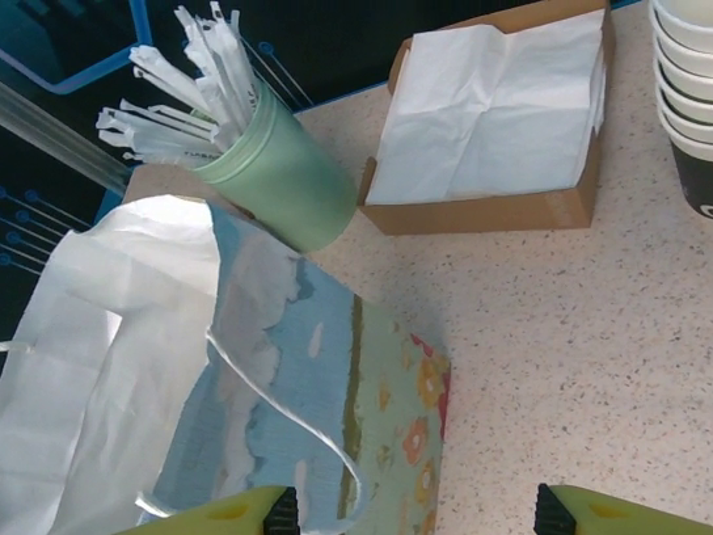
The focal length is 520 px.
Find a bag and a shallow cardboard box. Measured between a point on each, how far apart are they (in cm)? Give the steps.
Bag: at (154, 370), depth ≈ 33.0 cm
Shallow cardboard box: at (558, 209), depth ≈ 40.9 cm
Gap across the image ≈ 30.9 cm
Depth gap = 40.9 - 33.0 = 7.9 cm
Total distance = sqrt(gap across the image^2 + depth gap^2) = sqrt(30.9^2 + 7.9^2) = 31.9 cm
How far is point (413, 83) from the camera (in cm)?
52.4
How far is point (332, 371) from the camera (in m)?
0.293
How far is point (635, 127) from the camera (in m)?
0.441
